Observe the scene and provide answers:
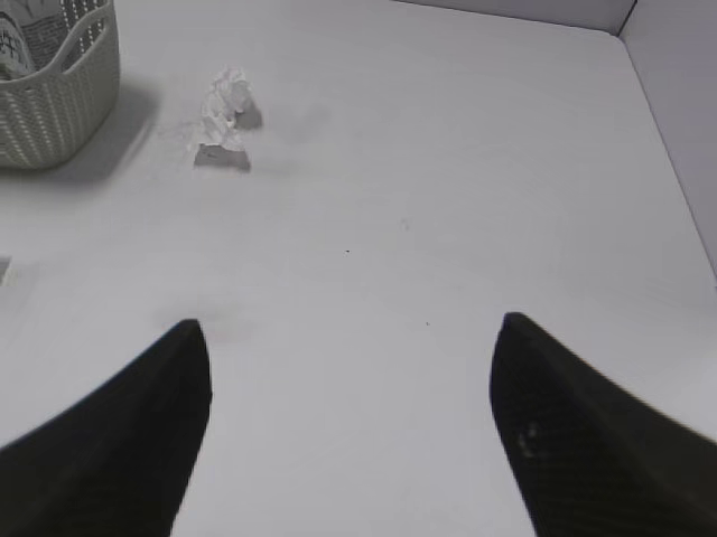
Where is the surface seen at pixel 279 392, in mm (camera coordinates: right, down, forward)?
(-48, 85, 324)

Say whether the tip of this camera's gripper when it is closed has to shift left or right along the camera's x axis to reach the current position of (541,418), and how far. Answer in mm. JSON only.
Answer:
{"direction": "right", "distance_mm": 33}

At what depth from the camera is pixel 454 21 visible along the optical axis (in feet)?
1.978

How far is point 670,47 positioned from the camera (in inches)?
20.54

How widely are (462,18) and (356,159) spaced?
0.264m

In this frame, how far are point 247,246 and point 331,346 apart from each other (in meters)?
0.098

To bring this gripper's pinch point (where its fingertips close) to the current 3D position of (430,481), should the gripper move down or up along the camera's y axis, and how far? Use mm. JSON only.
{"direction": "down", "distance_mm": 101}

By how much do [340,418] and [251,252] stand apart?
0.134m

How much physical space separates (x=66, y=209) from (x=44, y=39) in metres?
0.149

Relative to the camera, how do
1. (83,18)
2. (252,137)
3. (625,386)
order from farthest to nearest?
(252,137), (83,18), (625,386)

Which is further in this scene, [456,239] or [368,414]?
[456,239]

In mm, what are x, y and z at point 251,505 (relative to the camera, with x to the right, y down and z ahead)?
(-56, 132, 284)

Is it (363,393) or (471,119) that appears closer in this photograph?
(363,393)

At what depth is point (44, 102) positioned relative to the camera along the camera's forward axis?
370 mm

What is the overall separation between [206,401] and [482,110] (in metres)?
0.448

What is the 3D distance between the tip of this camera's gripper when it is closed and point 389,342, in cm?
23.3

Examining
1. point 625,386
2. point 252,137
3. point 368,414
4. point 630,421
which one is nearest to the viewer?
point 630,421

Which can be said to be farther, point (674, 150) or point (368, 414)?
point (674, 150)

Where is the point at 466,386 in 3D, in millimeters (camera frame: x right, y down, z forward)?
(65, 85, 337)

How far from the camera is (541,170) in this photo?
466mm

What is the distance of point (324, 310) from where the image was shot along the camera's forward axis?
1.185 feet

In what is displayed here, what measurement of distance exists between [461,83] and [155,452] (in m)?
0.500

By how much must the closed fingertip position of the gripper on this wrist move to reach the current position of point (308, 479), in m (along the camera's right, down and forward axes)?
(-0.027, 0.098, 0.174)

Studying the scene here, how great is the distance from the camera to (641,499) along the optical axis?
0.213 feet

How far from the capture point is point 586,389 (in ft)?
0.287

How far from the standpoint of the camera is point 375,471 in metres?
0.301

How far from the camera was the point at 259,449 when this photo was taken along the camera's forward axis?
30.2 cm
